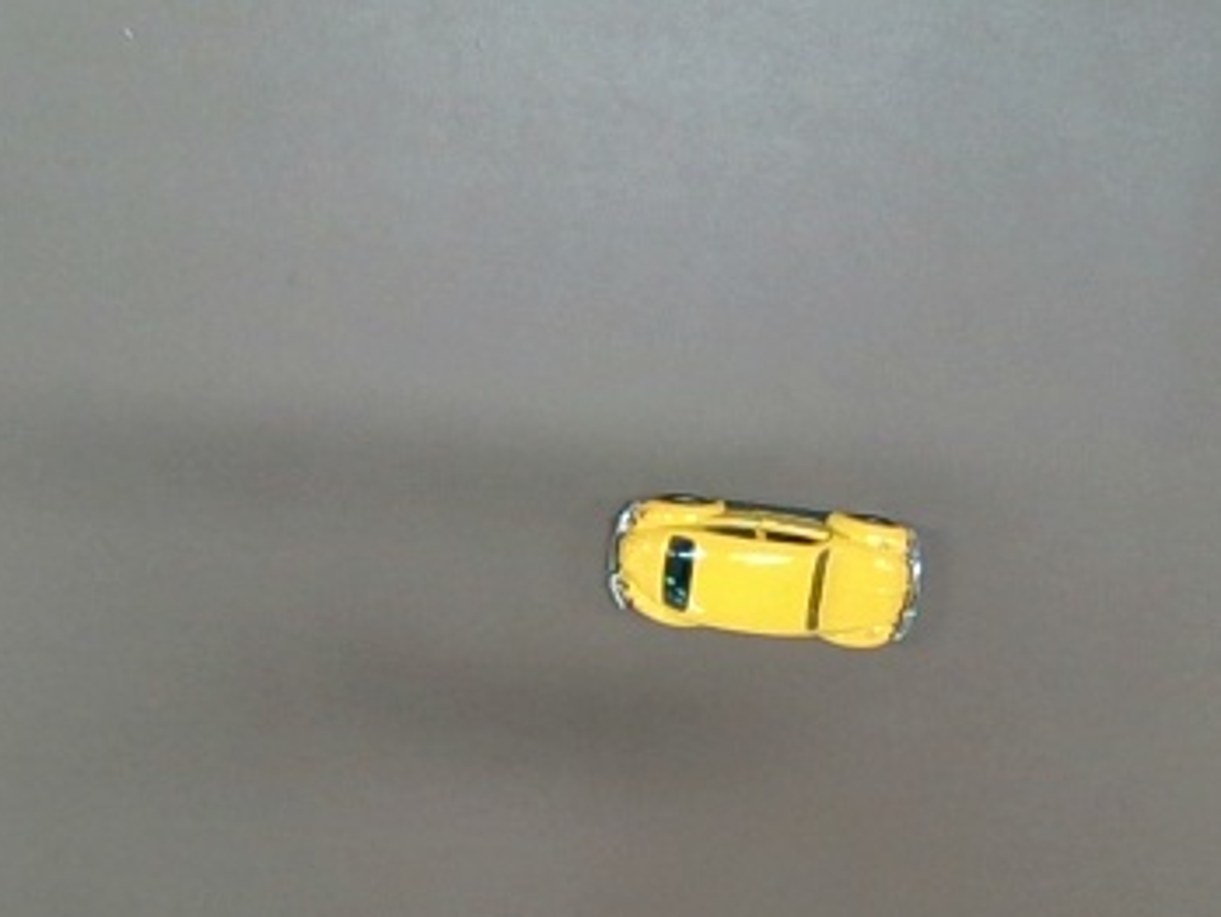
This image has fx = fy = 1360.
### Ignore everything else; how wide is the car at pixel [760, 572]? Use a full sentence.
The physical width of the car at pixel [760, 572] comes out to 45 millimeters.

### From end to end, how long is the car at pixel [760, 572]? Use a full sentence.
The longest side of the car at pixel [760, 572] is approximately 113 millimeters.

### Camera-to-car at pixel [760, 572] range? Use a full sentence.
From the look of it, the car at pixel [760, 572] is 477 millimeters from the camera.

